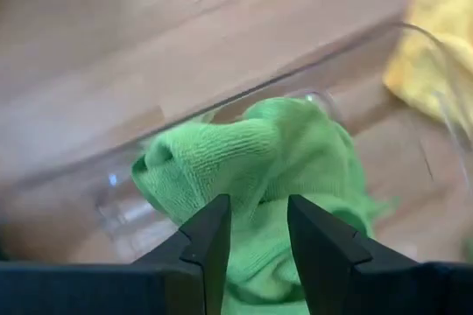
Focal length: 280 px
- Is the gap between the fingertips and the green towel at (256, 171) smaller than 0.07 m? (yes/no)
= Yes.
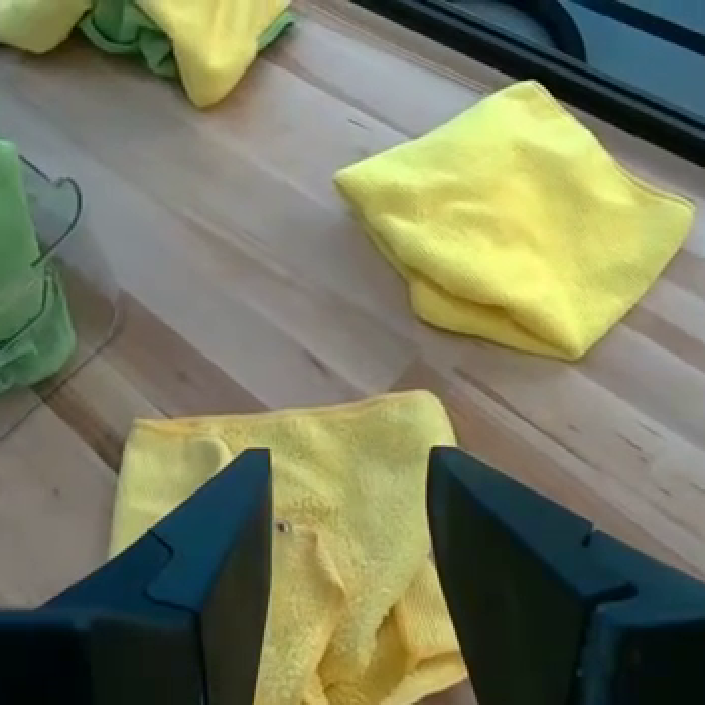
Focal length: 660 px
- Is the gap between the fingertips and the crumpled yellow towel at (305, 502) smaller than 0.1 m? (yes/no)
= No.
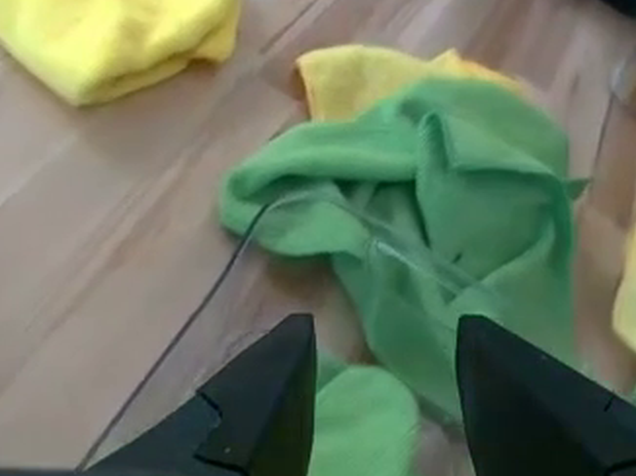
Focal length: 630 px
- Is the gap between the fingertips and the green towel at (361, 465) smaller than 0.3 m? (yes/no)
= Yes.
